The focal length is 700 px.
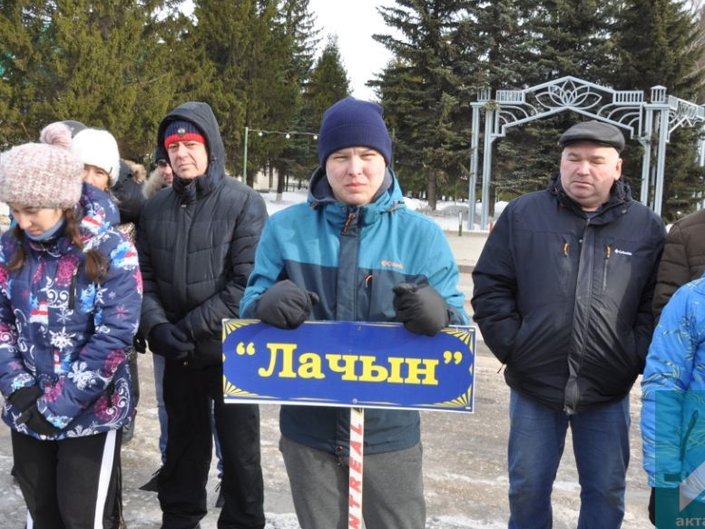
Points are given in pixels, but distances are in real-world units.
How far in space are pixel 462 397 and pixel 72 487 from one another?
1523 millimetres

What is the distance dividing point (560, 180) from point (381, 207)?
1095 mm

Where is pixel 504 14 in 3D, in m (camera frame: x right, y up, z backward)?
(8.21, 13.46, -37.73)

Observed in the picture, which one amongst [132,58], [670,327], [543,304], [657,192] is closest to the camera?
[670,327]

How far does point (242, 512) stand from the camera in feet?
10.9

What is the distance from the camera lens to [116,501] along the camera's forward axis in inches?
142

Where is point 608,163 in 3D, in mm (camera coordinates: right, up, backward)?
(1102, 434, -2991)

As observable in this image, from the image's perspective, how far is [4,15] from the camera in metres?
32.7

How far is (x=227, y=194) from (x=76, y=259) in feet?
2.90

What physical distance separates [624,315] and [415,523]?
128 cm

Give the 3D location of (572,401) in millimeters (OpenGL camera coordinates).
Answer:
(940, -584, -2953)

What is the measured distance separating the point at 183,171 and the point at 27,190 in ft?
2.78

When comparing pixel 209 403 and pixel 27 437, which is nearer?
pixel 27 437

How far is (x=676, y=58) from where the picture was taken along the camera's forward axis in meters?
31.9

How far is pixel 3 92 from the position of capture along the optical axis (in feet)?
104

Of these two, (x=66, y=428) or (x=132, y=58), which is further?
(x=132, y=58)

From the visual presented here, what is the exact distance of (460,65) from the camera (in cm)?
3826

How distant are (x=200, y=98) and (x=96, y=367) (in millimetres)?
39765

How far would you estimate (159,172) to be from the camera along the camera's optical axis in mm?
3974

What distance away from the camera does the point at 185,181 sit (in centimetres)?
337

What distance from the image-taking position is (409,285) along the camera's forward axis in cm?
226

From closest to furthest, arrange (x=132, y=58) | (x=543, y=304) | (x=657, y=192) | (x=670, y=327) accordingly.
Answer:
(x=670, y=327) → (x=543, y=304) → (x=657, y=192) → (x=132, y=58)

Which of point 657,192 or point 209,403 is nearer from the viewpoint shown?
point 209,403
